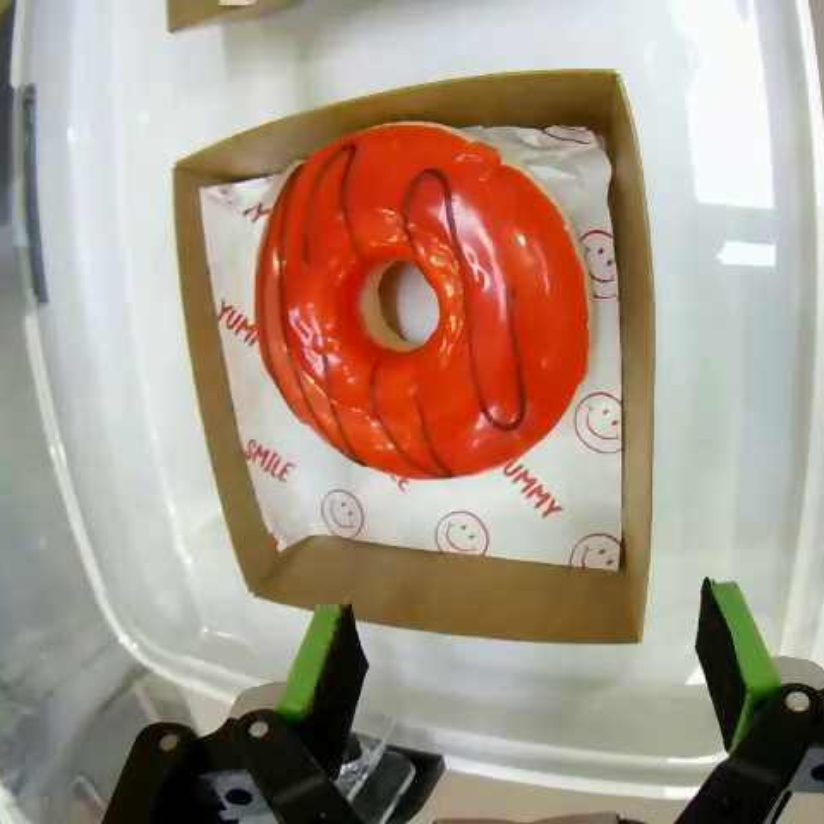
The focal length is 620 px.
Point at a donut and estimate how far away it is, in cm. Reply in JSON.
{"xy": [423, 196], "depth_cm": 13.2}
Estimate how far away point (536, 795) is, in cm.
23.0
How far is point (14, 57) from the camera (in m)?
0.180
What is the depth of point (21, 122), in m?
0.191
